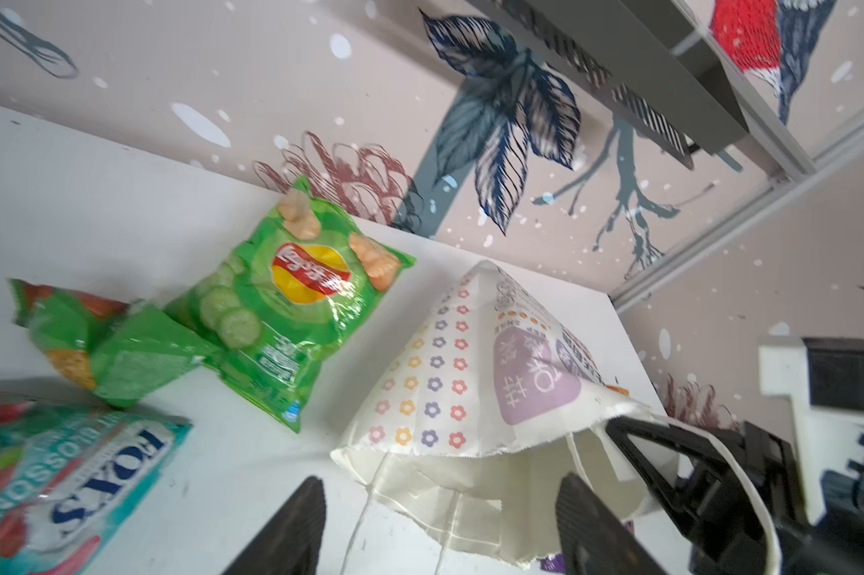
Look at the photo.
(1) Roughly where is the green packet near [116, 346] relative to the camera, in millimeters? Use x forward, y left, z up for the axes and give x, y, z.
Solution: [234, 222, -33]
